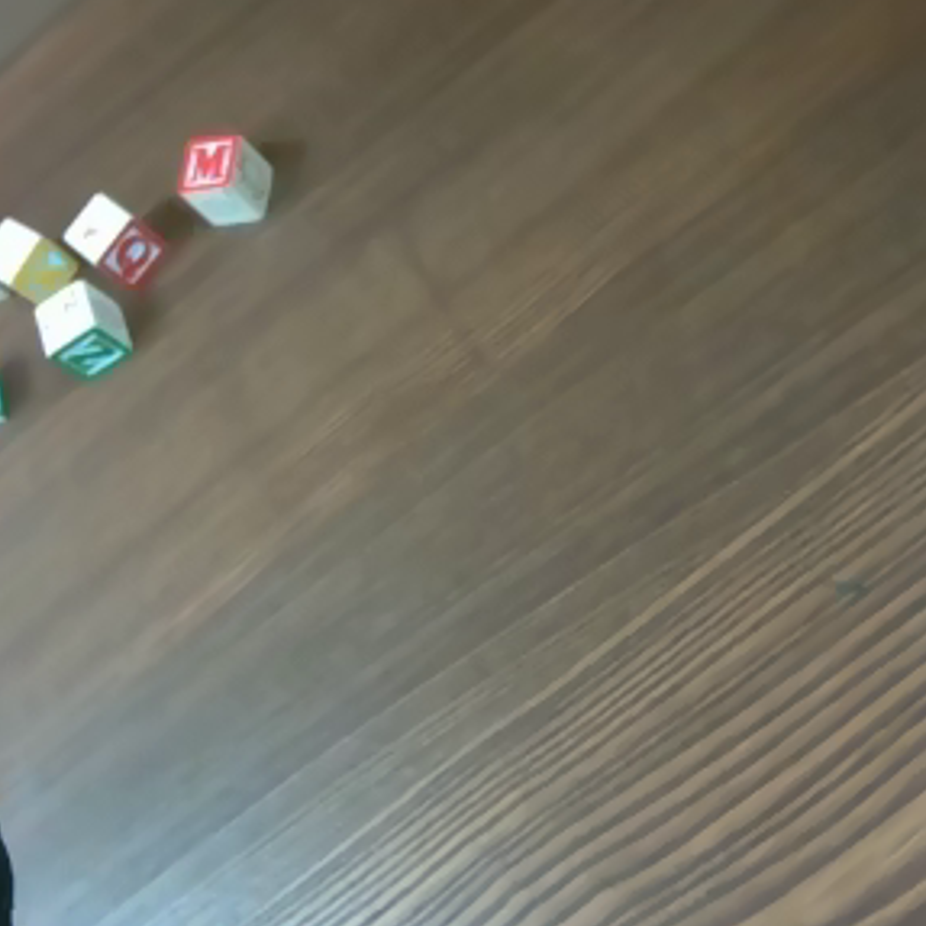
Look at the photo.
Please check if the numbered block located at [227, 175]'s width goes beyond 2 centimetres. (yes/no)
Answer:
yes
